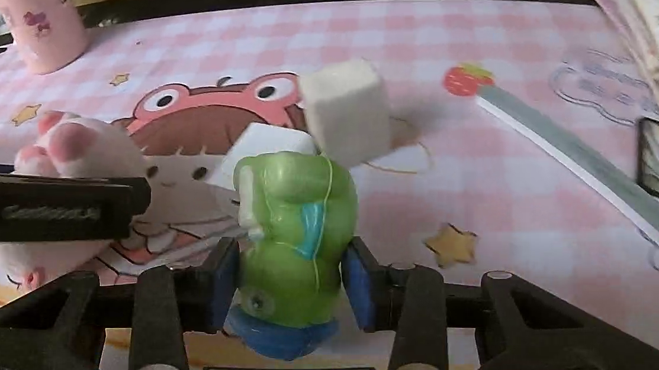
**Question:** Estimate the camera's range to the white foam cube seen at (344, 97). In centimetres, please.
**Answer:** 22.8 centimetres

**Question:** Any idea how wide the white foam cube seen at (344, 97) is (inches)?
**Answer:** 1.8 inches

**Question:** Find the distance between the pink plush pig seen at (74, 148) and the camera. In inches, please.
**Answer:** 7.7 inches

